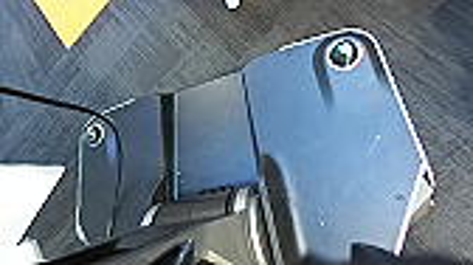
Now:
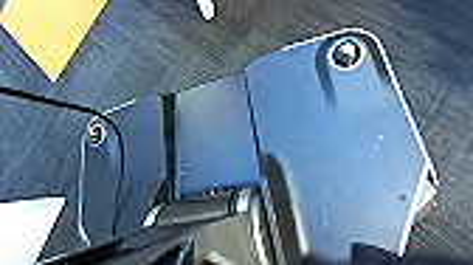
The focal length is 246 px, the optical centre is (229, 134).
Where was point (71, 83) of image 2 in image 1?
[85, 53]
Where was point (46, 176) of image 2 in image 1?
[49, 142]
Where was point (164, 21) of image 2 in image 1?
[187, 4]
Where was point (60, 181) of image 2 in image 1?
[62, 149]
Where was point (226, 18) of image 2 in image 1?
[250, 10]
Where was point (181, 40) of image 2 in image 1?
[201, 27]
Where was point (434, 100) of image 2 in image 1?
[450, 129]
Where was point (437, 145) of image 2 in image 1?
[444, 176]
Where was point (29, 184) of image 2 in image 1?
[32, 147]
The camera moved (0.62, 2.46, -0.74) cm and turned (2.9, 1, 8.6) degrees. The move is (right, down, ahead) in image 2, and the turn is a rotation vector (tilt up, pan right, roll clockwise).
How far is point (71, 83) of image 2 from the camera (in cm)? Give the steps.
Match in image 1: (85, 53)
Lens distortion: small
Without the rotation = (85, 53) rotated by (-2.9, -1, -8.6) degrees = (72, 88)
Disparity in y = 88 - 83 = 5 px, too small to triangulate
Depth by eye ≈ 102.5 cm
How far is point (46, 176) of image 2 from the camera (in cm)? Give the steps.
Match in image 1: (49, 142)
Lens distortion: small
Without the rotation = (49, 142) rotated by (-2.9, -1, -8.6) degrees = (46, 182)
Disparity in y = 182 - 176 = 6 px, too small to triangulate
Depth by eye ≈ 99.6 cm
